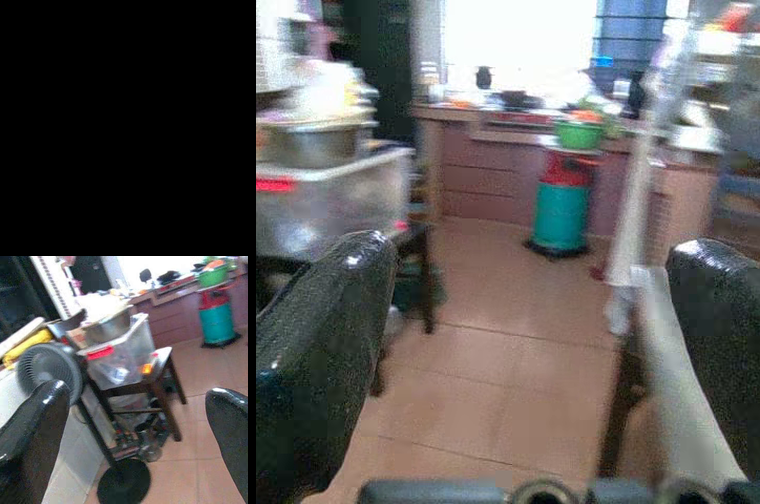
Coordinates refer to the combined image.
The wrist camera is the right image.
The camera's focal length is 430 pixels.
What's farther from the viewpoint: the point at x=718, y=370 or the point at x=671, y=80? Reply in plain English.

The point at x=671, y=80, by depth.

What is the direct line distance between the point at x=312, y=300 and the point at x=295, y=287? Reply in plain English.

roughly 0.6 cm

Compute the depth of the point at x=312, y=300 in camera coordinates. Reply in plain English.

The camera is 6.8 cm from the point at x=312, y=300.

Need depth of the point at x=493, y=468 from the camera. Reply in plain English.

I'd estimate 103.1 cm.

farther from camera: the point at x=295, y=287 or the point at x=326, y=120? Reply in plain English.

The farther one is the point at x=326, y=120.

